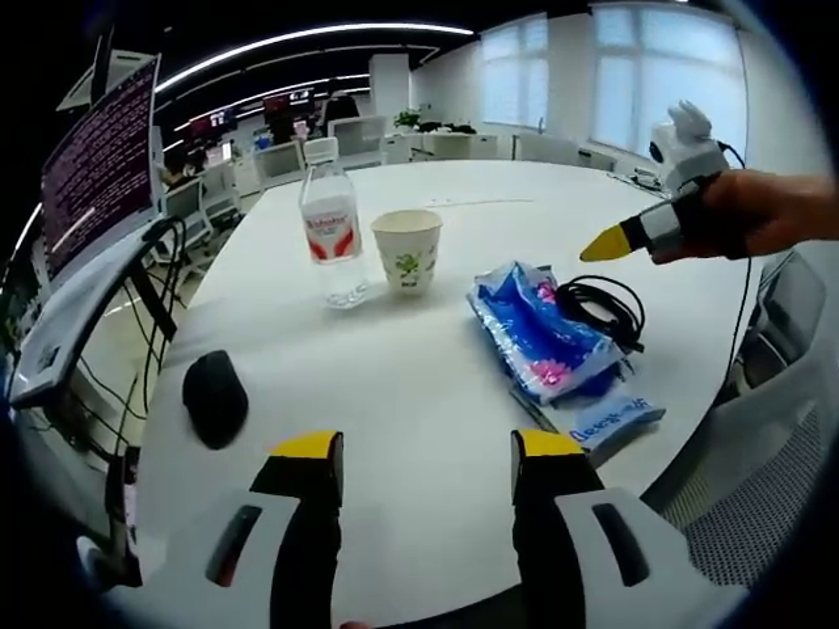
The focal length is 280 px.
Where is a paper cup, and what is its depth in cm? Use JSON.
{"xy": [407, 235], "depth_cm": 25.3}
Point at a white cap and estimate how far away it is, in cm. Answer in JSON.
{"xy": [321, 150], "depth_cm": 19.8}
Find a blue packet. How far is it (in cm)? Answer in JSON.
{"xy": [555, 357], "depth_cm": 19.8}
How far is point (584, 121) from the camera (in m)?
2.054
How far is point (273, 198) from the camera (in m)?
0.729
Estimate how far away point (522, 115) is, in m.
2.883
